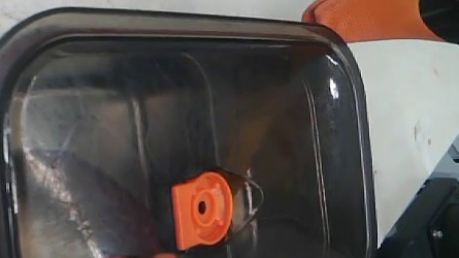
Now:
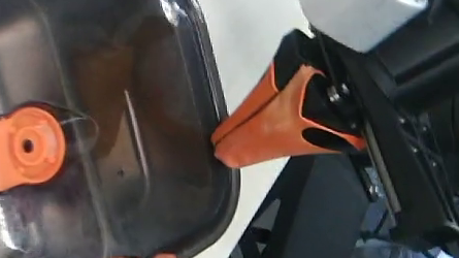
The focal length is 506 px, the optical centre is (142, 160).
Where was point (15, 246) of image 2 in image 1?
out of view
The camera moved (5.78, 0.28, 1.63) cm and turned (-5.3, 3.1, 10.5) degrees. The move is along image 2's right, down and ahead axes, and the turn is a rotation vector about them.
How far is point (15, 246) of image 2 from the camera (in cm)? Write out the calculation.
Match in image 1: out of view, so can't triangulate
Depth by eye ≈ 26.0 cm
